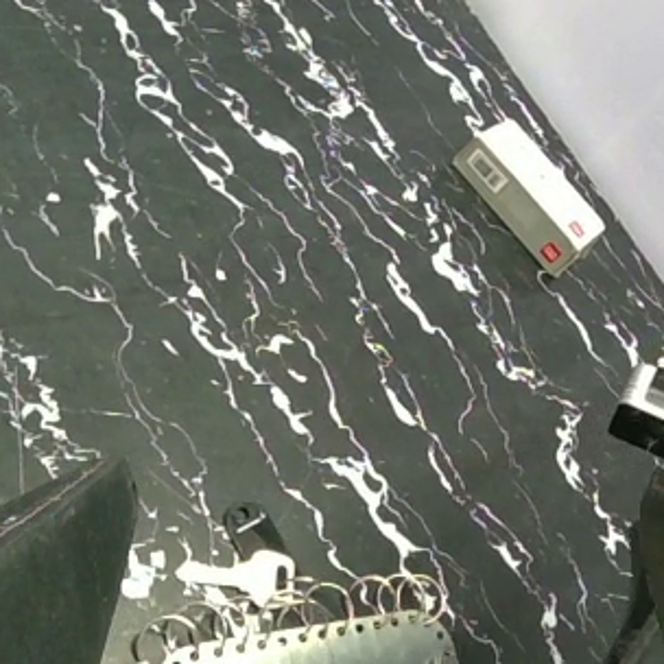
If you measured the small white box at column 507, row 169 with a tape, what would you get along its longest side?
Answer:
4.5 inches.
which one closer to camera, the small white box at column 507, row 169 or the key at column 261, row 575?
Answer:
The key.
